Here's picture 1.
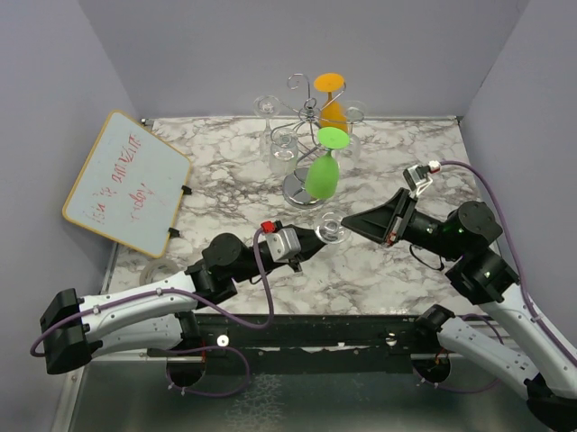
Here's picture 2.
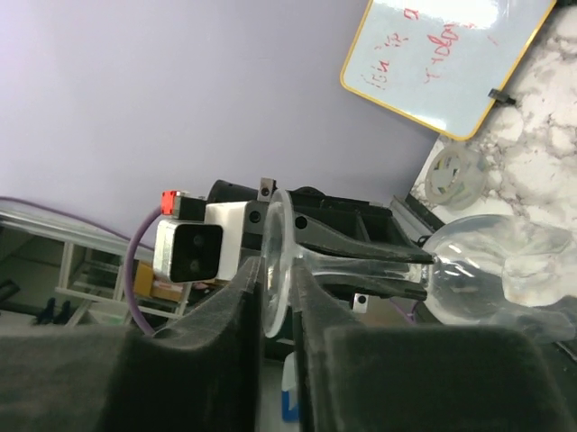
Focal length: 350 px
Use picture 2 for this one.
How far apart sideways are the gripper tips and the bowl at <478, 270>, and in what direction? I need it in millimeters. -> 100 to the right
